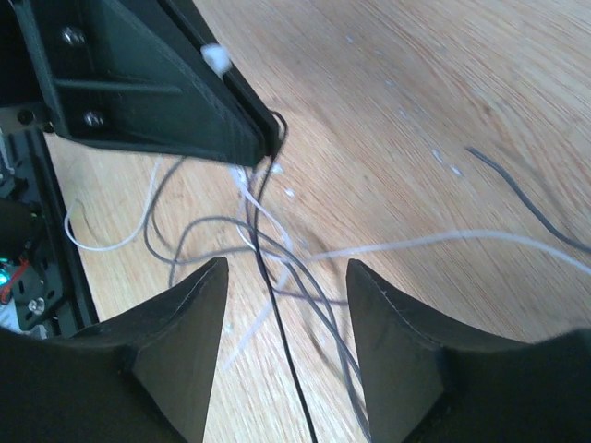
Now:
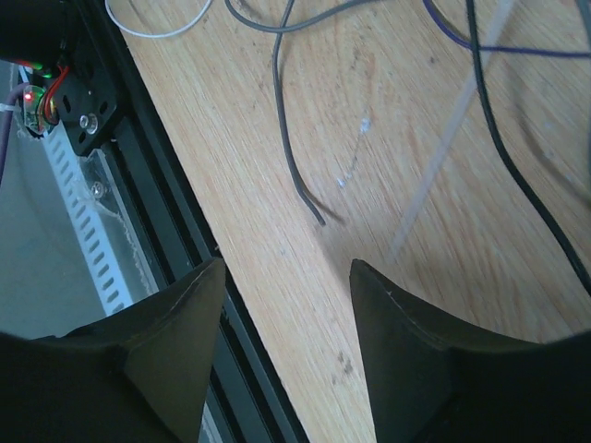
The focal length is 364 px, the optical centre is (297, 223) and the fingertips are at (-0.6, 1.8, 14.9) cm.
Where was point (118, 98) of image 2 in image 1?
[64, 290]
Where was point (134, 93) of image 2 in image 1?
[77, 285]
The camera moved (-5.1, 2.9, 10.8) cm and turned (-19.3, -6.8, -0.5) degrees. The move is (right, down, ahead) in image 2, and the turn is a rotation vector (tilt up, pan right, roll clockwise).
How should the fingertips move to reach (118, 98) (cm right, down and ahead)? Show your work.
Match in image 1: (64, 290)
Lens distortion: small
Without the rotation = (64, 290) rotated by (19.3, 6.8, 0.5) degrees = (122, 164)
Parallax in y = 164 - 98 = 66 px
Pixels from centre = 164 - 223 = -59 px
Depth = (focal length * move down - pixels from centre * move ahead) / parallax = (364 * 2.9 - (-59) * 10.8) / 66 = (1055.6 - (-637.2)) / 66 = 1692.8 / 66 = 25.6 cm
Right of the camera: about -12.8 cm
Down from the camera: about -8.9 cm
From the fingertips = (right, down, depth) - fingertips = (-12.8, -8.9, 25.6) - (-0.6, 1.8, 14.9) = (-12.2, -10.7, 10.7) cm
If I closed now, would that point be between the fingertips? no
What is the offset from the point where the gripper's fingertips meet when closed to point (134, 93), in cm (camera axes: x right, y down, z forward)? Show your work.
Match in image 1: (77, 285)
Lens distortion: small
Without the rotation = (77, 285) rotated by (19.3, 6.8, 0.5) degrees = (132, 159)
Parallax in y = 159 - 93 = 66 px
Pixels from centre = 159 - 223 = -64 px
Depth = (focal length * move down - pixels from centre * move ahead) / parallax = (364 * 2.9 - (-64) * 10.8) / 66 = (1055.6 - (-691.2)) / 66 = 1746.8 / 66 = 26.5 cm
Right of the camera: about -12.0 cm
Down from the camera: about -9.6 cm
From the fingertips = (right, down, depth) - fingertips = (-12.0, -9.6, 26.5) - (-0.6, 1.8, 14.9) = (-11.4, -11.4, 11.6) cm
If I closed now, would that point be between the fingertips? no
